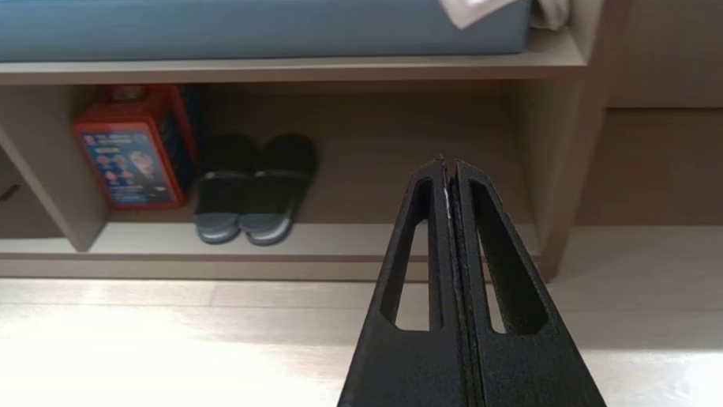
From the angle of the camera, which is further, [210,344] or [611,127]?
[611,127]

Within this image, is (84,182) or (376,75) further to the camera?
(84,182)

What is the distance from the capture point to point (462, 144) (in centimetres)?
105.3

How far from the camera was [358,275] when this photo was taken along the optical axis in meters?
0.911

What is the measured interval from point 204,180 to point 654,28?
999 millimetres

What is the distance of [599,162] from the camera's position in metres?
1.074

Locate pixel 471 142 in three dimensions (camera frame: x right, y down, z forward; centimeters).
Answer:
(23.2, -12.8, 105.4)

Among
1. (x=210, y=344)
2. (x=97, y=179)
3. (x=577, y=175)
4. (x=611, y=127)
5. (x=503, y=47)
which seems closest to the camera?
(x=503, y=47)

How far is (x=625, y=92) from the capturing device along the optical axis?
1.148 meters

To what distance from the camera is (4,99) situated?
749 millimetres

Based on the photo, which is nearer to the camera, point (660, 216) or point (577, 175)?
point (577, 175)

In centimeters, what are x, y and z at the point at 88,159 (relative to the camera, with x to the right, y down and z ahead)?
(-46.6, -7.7, 91.9)

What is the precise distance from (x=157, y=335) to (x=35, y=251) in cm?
27.5

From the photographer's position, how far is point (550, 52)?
0.622 metres

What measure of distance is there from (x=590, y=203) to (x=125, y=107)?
882mm

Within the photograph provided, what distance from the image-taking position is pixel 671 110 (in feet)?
3.855

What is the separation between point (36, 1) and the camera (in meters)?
0.640

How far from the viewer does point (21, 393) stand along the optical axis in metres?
0.832

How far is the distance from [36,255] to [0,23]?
44.3 centimetres

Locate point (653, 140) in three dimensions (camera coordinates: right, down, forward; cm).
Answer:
(66.6, -14.4, 111.0)

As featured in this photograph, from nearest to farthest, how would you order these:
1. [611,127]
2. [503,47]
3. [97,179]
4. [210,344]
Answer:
[503,47], [210,344], [97,179], [611,127]

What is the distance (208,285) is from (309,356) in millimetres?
244

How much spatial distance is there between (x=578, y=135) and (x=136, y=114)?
69.9 centimetres
